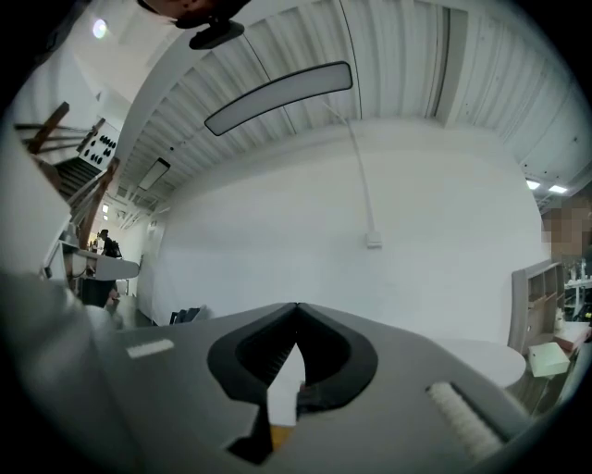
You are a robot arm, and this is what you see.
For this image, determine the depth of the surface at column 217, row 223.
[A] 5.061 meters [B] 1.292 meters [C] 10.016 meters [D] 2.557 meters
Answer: B
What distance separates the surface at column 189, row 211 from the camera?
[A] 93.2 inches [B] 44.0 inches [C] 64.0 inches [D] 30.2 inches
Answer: C
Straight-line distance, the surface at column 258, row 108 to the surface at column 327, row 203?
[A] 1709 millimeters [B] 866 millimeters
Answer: B
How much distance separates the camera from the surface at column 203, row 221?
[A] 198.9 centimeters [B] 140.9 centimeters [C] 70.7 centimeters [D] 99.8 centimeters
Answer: B
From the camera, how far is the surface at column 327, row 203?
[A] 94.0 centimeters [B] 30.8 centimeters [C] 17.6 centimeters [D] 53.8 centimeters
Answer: A
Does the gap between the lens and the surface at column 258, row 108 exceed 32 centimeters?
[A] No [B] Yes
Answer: B
